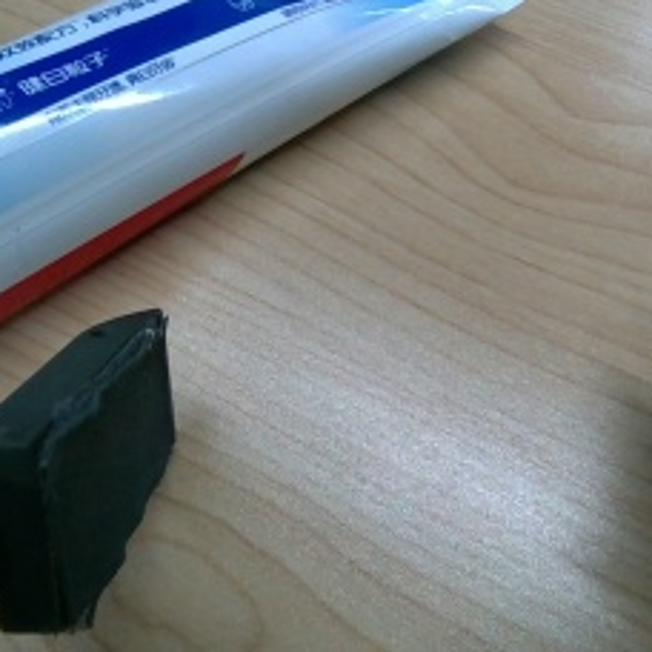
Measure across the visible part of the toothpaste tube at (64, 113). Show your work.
Physical span ≈ 3.7 cm
Edges: (20, 41), (138, 233)
Span in the image = sqrt((138 - 20)^2 + (233 - 41)^2) = 225 px
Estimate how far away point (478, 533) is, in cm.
9.7
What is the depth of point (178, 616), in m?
0.092
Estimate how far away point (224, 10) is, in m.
0.117
